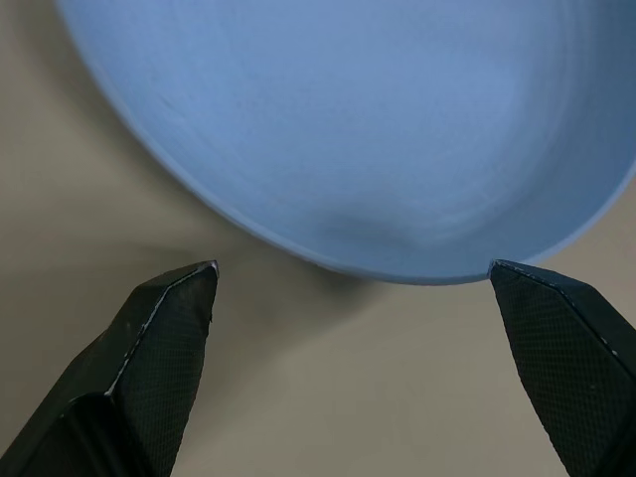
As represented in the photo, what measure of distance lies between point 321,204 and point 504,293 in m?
0.05

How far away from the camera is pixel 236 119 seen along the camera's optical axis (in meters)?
0.11

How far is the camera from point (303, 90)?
116 millimetres

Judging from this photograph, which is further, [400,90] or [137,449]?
[400,90]

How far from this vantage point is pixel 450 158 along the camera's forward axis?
0.431 feet

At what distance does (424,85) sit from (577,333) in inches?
3.72

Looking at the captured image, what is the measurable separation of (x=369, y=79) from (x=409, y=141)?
2.4 cm

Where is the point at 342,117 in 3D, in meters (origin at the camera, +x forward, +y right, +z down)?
(0.119, 0.008, -0.037)

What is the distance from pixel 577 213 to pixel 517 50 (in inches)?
2.67

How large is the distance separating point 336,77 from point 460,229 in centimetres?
6.3

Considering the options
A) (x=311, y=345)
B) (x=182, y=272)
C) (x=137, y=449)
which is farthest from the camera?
(x=311, y=345)

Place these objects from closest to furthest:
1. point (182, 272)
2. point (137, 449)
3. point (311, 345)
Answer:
1. point (137, 449)
2. point (182, 272)
3. point (311, 345)

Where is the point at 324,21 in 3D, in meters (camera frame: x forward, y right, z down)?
(0.119, 0.002, -0.067)

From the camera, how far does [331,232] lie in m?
0.11

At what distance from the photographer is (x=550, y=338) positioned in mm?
78

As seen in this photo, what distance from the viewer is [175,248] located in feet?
0.34

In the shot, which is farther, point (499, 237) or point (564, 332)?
point (499, 237)

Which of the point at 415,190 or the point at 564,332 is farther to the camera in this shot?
the point at 415,190

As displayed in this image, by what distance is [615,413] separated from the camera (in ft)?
0.20

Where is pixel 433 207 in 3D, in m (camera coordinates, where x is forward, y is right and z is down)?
(0.126, 0.037, -0.011)

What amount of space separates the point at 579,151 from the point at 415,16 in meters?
0.08

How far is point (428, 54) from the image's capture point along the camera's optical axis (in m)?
0.13

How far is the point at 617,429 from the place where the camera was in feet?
0.20
